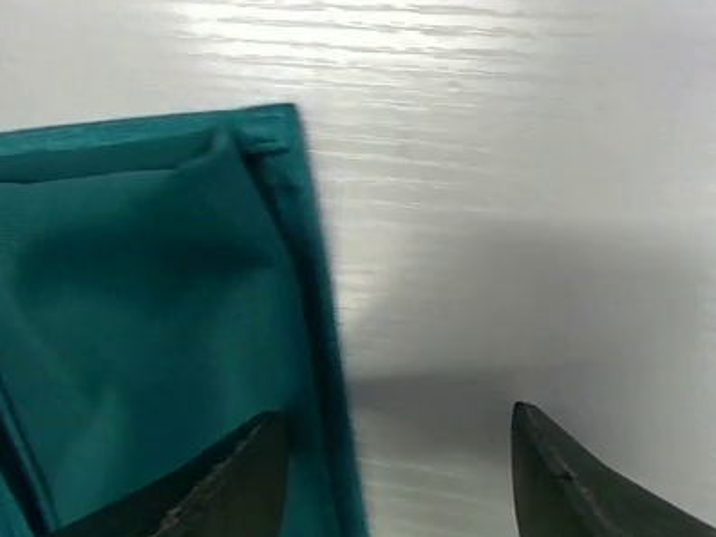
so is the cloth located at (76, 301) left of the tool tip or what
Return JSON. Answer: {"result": true}
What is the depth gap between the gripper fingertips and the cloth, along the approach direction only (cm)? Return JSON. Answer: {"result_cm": 3.2}
